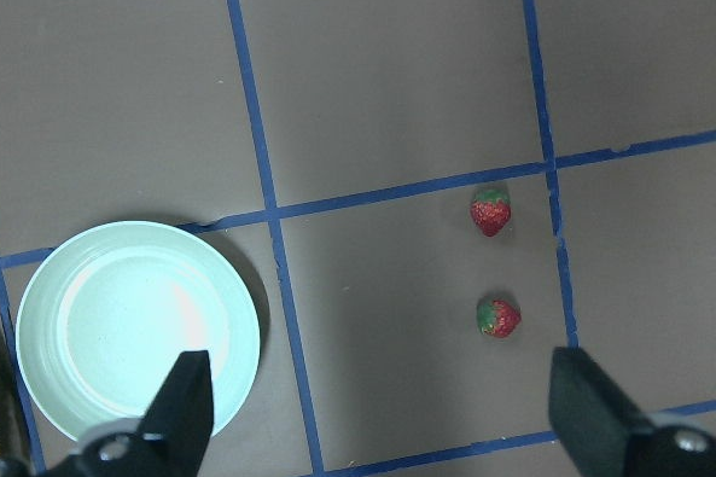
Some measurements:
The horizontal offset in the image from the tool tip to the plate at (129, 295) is 18.8 cm left.
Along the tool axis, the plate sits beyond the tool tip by 28.4 cm.
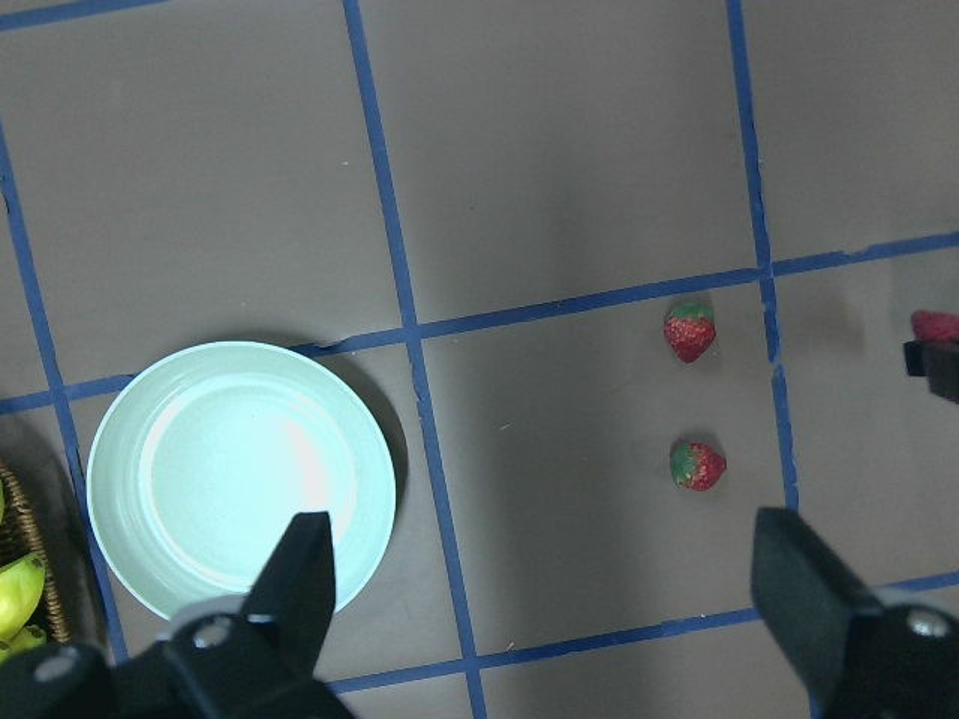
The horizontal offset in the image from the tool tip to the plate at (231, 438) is 18.4 cm left.
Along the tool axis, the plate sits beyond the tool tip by 27.5 cm.
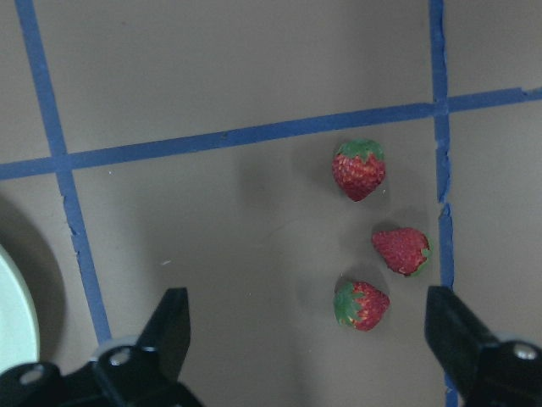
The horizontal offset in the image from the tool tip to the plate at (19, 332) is 16.9 cm left.
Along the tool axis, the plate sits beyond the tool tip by 6.5 cm.
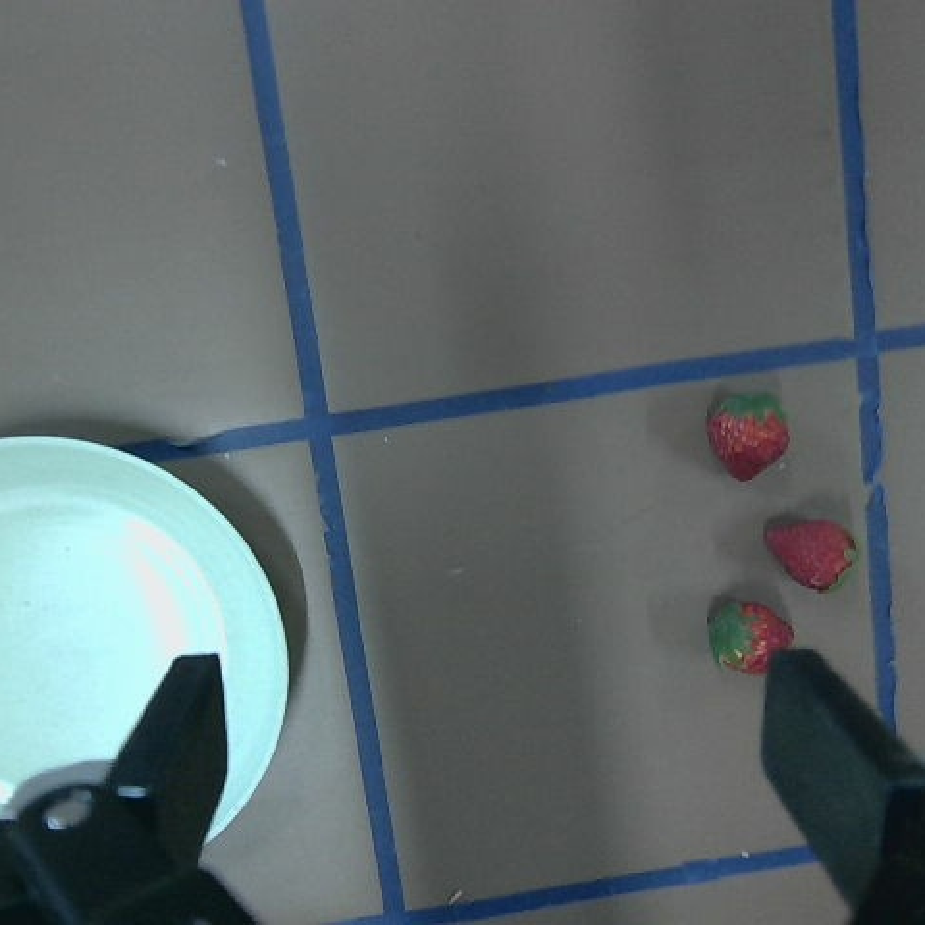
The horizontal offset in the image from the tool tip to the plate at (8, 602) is 19.0 cm left.
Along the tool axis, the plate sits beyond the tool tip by 20.1 cm.
